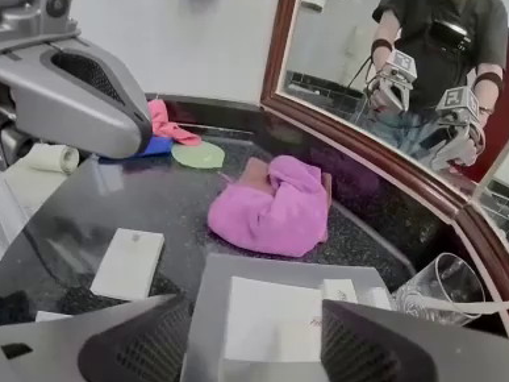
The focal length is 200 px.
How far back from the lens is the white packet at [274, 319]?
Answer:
Roughly 136 millimetres from the viewpoint.
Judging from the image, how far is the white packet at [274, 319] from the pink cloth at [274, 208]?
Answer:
About 135 millimetres.
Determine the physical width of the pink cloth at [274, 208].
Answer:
My estimate is 154 millimetres.
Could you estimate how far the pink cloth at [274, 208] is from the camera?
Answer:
245 millimetres or so.
